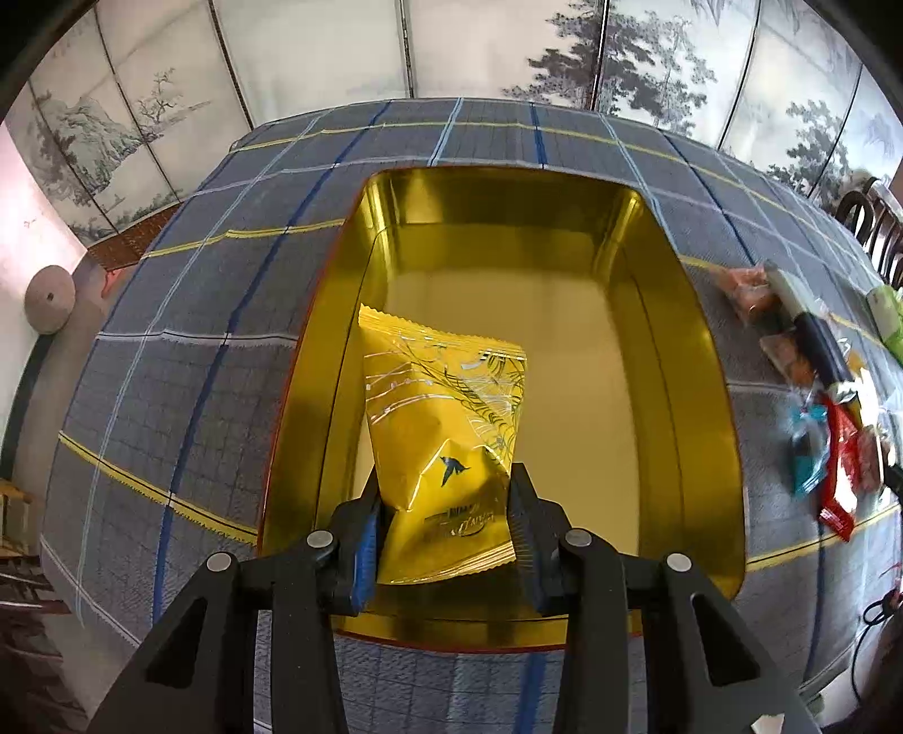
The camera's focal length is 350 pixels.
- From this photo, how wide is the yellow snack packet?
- Approximately 4.5 cm.
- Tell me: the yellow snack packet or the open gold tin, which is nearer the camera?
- The yellow snack packet.
